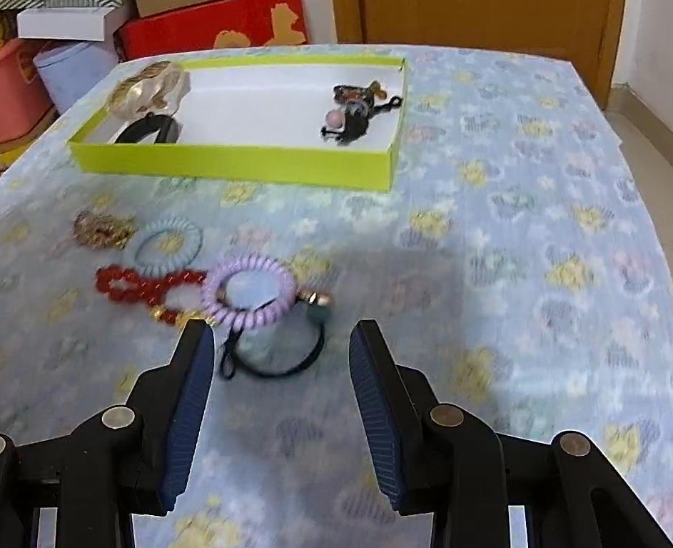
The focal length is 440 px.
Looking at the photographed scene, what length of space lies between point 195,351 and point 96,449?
3.8cm

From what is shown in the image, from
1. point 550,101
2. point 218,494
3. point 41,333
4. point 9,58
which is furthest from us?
point 9,58

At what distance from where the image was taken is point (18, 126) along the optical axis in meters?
0.736

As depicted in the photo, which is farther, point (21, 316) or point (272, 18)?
point (272, 18)

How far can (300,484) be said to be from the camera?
17.7cm

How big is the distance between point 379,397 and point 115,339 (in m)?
0.191

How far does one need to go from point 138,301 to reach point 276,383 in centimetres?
10.1

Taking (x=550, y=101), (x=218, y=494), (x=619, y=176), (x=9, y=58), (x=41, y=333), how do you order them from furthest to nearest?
1. (x=9, y=58)
2. (x=550, y=101)
3. (x=619, y=176)
4. (x=41, y=333)
5. (x=218, y=494)

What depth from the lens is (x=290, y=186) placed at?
305 mm

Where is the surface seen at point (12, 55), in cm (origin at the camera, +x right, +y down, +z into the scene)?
(-66.6, -44.3, 64.5)

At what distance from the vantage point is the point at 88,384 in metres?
0.209

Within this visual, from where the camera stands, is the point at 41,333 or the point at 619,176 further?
the point at 619,176

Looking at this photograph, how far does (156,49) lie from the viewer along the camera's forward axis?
78.0 cm

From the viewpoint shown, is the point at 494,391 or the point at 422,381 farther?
the point at 494,391

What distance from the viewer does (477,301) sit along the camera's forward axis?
0.759 feet

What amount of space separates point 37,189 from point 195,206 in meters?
0.164

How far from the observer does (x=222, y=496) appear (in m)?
0.174

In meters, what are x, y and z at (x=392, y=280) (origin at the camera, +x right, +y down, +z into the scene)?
(0.031, 0.004, 0.247)

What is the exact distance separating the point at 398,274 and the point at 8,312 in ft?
0.837

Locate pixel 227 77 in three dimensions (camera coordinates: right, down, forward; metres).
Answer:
(-0.107, -0.196, 0.399)

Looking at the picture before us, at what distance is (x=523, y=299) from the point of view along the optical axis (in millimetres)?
229

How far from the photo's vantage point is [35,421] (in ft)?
0.627

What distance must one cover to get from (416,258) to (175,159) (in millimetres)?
190
